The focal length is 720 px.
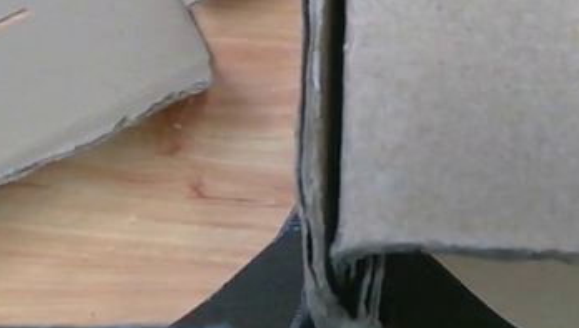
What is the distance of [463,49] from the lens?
2.68 inches

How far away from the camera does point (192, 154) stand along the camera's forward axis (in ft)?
0.91

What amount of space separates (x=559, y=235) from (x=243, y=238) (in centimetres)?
20.4

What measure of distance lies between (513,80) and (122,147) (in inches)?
9.11

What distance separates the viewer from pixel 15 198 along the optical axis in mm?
282

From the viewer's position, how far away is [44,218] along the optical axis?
0.28m

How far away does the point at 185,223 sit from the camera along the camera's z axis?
26.8cm

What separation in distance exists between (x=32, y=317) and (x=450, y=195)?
0.758 ft

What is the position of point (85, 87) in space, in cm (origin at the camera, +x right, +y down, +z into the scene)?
(-8.0, -3.1, 29.2)

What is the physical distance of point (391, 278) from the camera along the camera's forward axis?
94 millimetres

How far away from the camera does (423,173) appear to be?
66 millimetres

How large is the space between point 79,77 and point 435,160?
250mm

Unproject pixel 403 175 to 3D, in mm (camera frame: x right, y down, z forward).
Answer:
(11, 1, 67)

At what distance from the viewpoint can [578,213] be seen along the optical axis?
0.211ft

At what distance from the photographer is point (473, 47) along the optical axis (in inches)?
2.67

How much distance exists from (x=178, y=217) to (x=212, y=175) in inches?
0.76

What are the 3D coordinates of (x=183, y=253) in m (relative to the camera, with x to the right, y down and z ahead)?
(-0.037, 0.032, 0.265)

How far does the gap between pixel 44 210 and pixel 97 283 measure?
3.7cm
